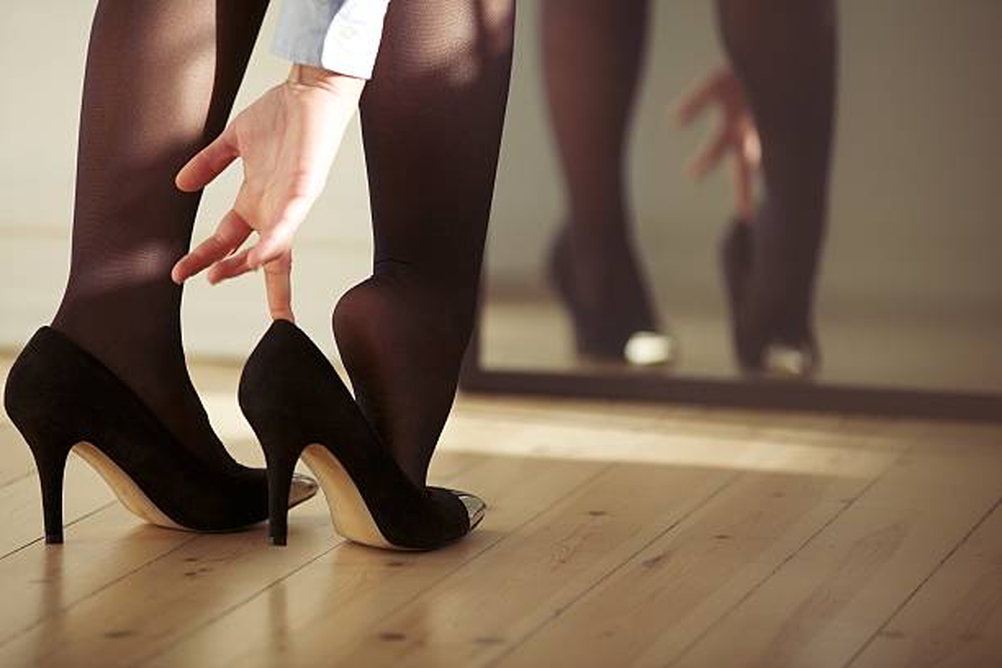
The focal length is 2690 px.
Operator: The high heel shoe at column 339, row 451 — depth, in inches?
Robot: 74.1 inches
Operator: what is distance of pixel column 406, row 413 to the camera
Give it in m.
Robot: 1.948 meters
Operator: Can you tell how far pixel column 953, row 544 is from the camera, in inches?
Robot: 80.4 inches
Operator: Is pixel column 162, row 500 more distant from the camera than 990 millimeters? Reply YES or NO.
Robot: YES
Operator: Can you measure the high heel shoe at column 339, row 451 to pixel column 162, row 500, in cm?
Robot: 18.3 centimeters
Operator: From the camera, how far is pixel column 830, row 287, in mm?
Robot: 2643 millimeters
